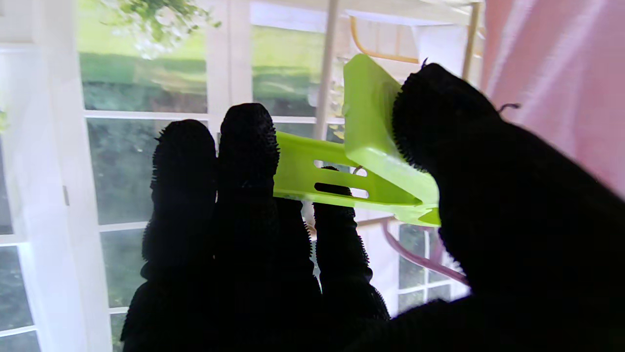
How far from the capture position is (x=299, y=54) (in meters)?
0.550

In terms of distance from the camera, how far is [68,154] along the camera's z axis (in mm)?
471

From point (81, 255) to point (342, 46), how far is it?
66.9 centimetres

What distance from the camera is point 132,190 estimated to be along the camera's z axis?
516 millimetres

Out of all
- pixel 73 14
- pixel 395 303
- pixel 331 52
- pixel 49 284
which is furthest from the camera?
pixel 395 303

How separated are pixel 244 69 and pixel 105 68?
23.9 centimetres

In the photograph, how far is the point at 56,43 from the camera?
436 mm

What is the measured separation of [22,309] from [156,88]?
19.28 inches

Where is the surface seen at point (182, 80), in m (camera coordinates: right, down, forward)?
(-0.227, -0.183, 0.506)

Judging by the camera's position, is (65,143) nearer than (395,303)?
Yes

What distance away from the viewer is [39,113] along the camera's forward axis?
1.465ft

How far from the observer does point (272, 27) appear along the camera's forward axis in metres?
0.534

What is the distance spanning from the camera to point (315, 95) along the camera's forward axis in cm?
56.6

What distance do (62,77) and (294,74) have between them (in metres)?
0.406

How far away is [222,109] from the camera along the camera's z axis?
53.3 cm

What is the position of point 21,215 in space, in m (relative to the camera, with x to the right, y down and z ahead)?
(-0.503, 0.068, 0.468)

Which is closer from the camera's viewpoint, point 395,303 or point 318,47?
point 318,47
